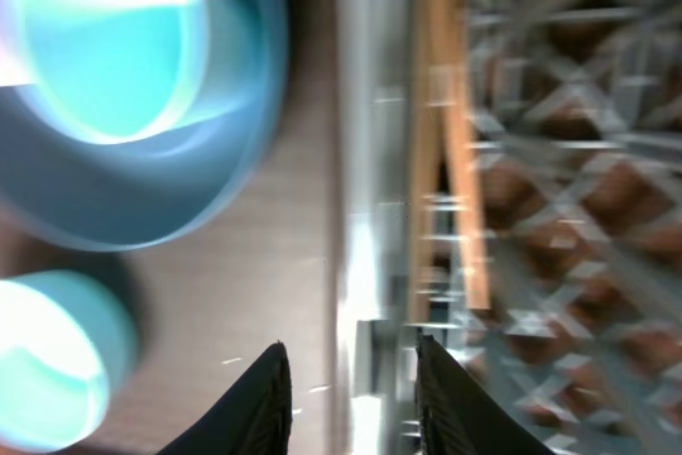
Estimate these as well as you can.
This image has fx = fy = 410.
The separation between the fingertips and the light-blue cup at column 137, row 99 measures 13.0 centimeters.
